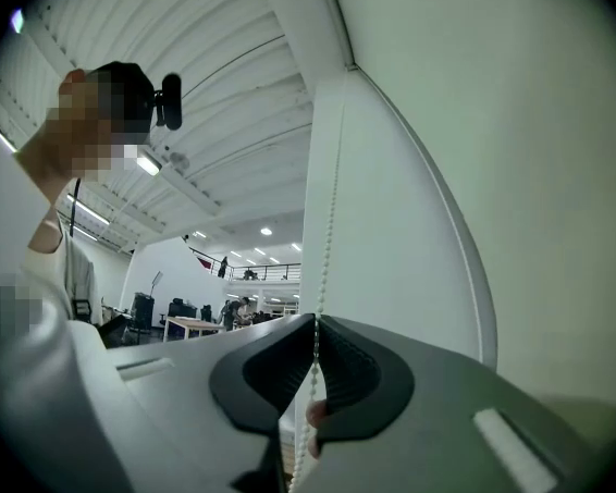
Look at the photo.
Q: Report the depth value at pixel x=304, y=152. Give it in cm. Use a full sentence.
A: In camera coordinates, pixel x=304, y=152 has a depth of 140.3cm.
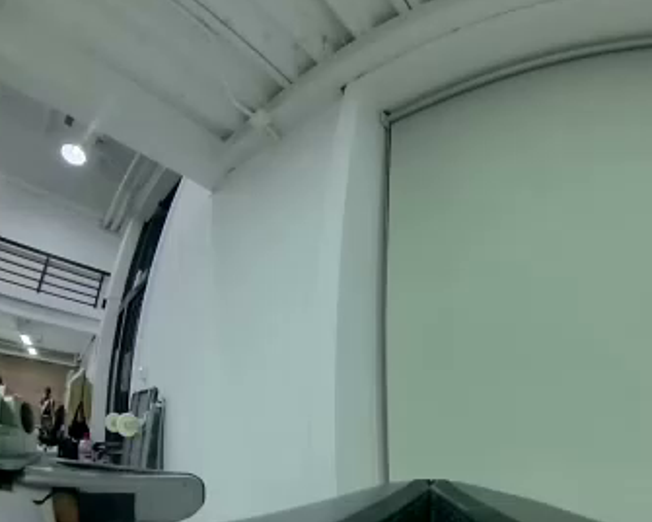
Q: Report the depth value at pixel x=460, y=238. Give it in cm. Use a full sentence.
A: In camera coordinates, pixel x=460, y=238 has a depth of 79.3cm.
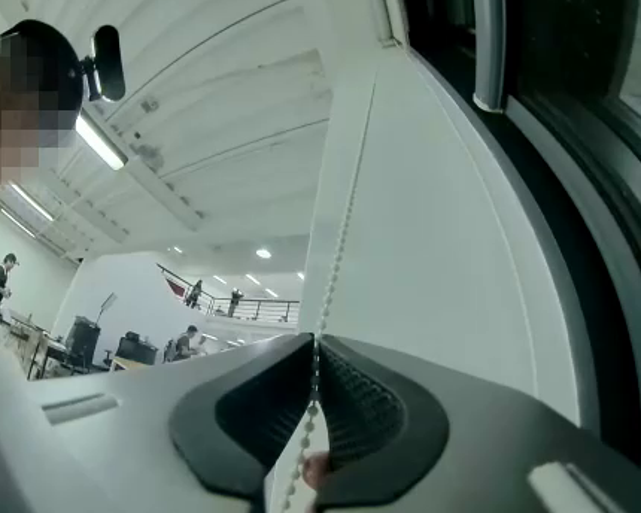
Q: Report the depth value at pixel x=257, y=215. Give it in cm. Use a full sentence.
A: In camera coordinates, pixel x=257, y=215 has a depth of 194.7cm.
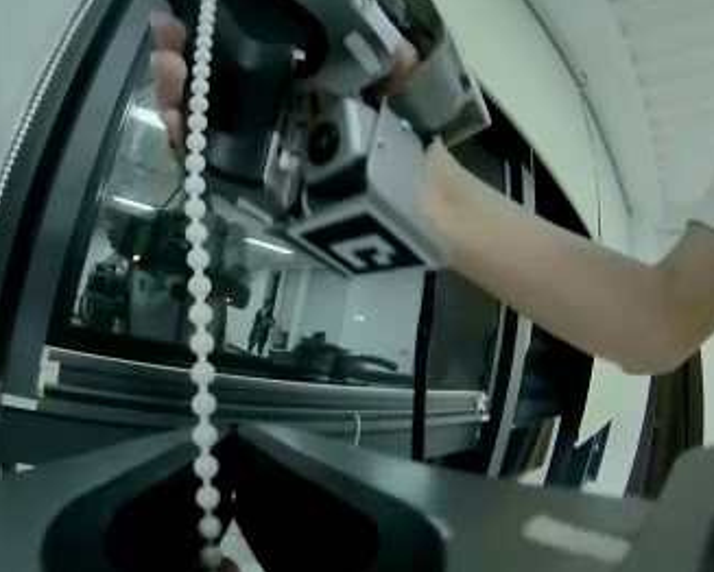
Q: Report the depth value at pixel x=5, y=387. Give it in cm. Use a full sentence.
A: In camera coordinates, pixel x=5, y=387 has a depth of 16.2cm.
